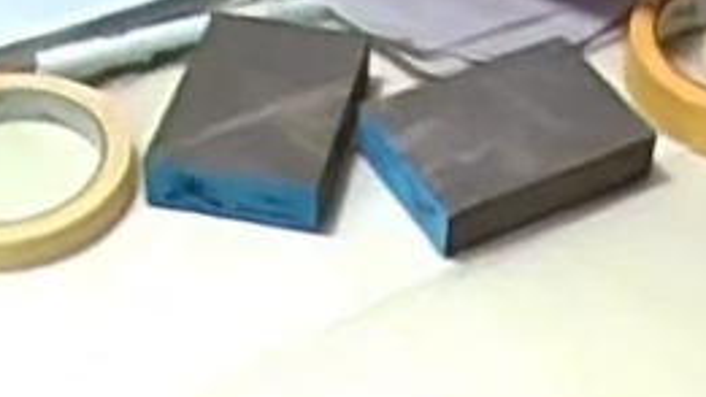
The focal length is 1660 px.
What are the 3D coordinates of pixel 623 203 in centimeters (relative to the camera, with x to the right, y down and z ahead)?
(10.6, 0.2, 64.7)

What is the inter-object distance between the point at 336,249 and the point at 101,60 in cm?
14.4

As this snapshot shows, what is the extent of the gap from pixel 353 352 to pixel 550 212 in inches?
3.92

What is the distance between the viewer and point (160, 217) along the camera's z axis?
2.162 ft

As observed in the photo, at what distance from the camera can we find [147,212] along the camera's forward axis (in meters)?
0.660

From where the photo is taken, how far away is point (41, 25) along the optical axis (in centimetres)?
73.7

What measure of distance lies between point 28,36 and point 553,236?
25.2cm

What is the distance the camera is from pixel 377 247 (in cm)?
64.8

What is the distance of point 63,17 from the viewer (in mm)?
733

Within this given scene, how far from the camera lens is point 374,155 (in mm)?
660

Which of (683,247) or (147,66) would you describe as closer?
(683,247)

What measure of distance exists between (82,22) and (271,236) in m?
0.147

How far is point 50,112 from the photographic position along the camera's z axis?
2.268ft

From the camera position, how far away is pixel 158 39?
713mm

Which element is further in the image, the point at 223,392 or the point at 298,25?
the point at 298,25

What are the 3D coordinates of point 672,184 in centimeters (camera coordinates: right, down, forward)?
(12.9, -0.5, 67.0)

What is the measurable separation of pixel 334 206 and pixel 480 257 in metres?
0.064

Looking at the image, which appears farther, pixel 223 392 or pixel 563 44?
pixel 563 44

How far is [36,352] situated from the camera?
0.619m

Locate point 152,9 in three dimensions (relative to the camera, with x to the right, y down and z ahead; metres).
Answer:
(-0.088, -0.083, 0.726)

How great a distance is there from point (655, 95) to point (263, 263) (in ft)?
0.582
